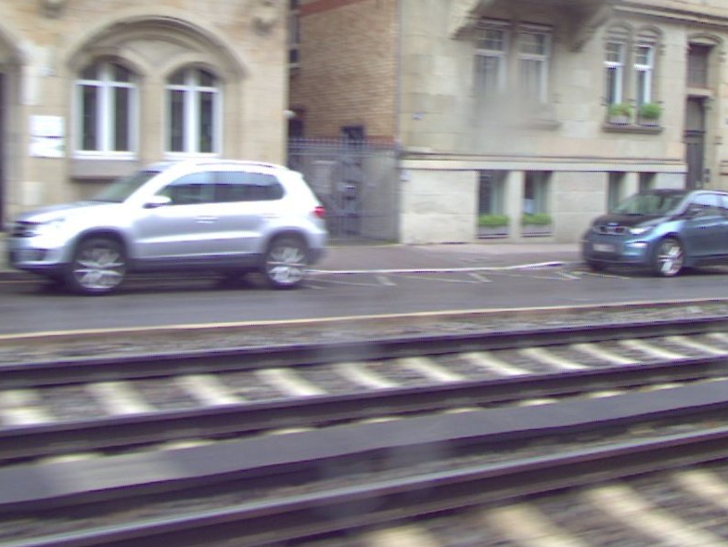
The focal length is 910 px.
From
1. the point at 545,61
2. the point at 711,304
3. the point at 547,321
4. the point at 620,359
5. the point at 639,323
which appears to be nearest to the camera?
the point at 620,359

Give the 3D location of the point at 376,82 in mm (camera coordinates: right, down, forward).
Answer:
(268, -4032, 19809)

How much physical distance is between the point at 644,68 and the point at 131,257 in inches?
630

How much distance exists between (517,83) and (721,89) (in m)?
6.78

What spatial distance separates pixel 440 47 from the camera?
19.1m

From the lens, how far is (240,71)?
16.8 m

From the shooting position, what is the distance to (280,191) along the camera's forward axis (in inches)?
485

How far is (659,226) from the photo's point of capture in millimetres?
16514

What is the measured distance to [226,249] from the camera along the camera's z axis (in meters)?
12.0

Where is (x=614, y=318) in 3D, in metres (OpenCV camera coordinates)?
(2.49, 0.42, 9.26)

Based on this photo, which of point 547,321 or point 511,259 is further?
point 511,259

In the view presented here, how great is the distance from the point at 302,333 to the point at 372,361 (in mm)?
785

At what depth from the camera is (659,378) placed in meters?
7.26

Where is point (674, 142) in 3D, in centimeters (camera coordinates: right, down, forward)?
(787, -320, 2334)

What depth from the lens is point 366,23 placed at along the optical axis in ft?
65.6

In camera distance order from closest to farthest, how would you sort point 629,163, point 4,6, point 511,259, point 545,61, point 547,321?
point 547,321 < point 4,6 < point 511,259 < point 545,61 < point 629,163

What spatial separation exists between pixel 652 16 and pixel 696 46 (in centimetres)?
231

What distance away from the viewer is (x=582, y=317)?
381 inches

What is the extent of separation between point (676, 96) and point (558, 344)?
1646 cm

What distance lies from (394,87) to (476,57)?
528 centimetres

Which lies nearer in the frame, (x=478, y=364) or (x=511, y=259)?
(x=478, y=364)

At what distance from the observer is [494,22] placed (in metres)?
20.1

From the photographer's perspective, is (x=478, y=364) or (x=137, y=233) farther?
(x=137, y=233)
